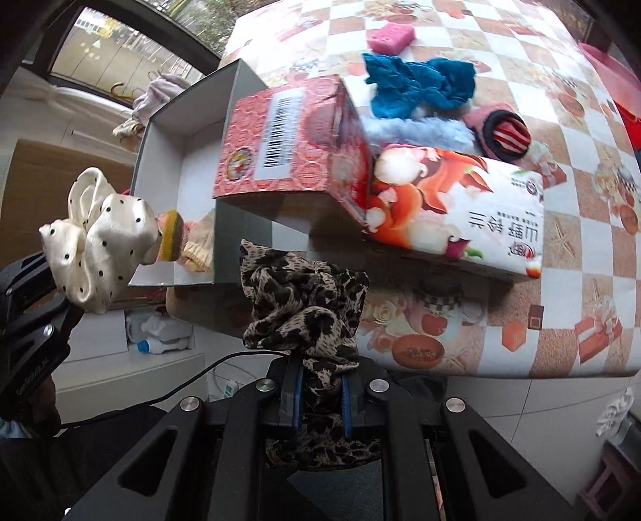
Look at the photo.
The red patterned box seen at (289, 136) lies at roughly 4.6 in from the camera.
From the viewpoint of this photo, point (427, 363) is 8.7 in away.
The depth of the pink-and-black sock roll seen at (501, 128) is 6.3 in.
In this image, the depth of the teal cloth seen at (417, 88) is roughly 7.6 in.
